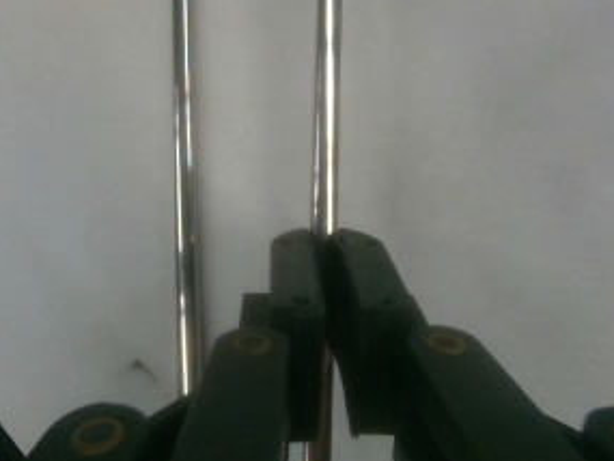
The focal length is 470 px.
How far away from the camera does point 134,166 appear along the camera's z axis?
0.131 metres

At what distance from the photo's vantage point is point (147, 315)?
13.4 cm

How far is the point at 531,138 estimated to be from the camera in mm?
135

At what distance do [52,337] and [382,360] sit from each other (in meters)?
0.105

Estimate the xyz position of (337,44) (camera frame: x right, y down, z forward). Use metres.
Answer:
(0.008, -0.052, 0.131)

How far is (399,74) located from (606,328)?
0.311ft

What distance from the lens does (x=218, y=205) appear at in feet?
0.436

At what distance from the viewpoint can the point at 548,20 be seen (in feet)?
0.438

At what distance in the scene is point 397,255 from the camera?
5.36 inches

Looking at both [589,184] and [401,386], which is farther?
[589,184]

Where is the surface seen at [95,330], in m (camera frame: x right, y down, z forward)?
(-0.062, 0.029, 0.134)

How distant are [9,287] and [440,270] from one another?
4.93 inches

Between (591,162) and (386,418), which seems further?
(591,162)

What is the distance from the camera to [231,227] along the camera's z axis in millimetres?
134

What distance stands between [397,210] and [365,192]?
10 mm

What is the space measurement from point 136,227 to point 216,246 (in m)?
0.024

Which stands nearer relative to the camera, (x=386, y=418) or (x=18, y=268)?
(x=386, y=418)

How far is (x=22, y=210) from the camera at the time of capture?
0.427ft

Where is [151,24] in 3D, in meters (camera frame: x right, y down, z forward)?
(-0.043, -0.058, 0.129)

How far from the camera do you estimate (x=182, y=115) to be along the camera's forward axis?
131 millimetres

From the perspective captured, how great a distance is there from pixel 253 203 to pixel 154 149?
0.032 m
